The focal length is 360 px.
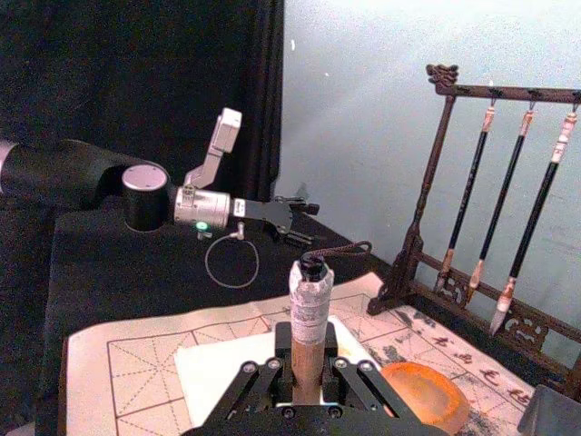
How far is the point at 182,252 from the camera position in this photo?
0.697 meters

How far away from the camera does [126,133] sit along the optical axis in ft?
3.014

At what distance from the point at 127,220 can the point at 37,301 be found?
0.589 m

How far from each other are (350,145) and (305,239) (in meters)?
0.393

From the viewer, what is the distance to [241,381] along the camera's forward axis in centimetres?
12.5

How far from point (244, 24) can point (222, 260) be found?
0.722m

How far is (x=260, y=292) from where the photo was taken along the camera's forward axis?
58.4 centimetres

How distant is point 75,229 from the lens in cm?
75.8

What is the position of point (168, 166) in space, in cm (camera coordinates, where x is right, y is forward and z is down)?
(-33.9, 100.9, -14.6)

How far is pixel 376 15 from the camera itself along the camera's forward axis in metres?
0.744

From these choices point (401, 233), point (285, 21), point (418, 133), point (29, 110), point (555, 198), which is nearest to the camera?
point (555, 198)

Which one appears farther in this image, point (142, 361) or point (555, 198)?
point (555, 198)

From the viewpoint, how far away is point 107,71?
85.0 cm

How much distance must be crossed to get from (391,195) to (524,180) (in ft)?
0.851

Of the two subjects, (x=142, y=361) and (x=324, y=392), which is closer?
(x=324, y=392)

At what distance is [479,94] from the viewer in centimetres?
44.0

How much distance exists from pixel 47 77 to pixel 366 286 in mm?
814

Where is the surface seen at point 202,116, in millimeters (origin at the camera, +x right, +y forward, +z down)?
(-246, 1025, -292)

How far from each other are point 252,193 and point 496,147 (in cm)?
74.0

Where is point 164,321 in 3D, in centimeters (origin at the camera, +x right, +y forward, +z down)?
(-16.7, 48.1, 13.9)

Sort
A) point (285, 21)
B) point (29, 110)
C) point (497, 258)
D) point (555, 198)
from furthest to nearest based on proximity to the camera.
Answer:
point (285, 21) → point (29, 110) → point (497, 258) → point (555, 198)

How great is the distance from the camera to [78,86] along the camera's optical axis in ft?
2.704

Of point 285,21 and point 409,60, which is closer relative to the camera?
point 409,60
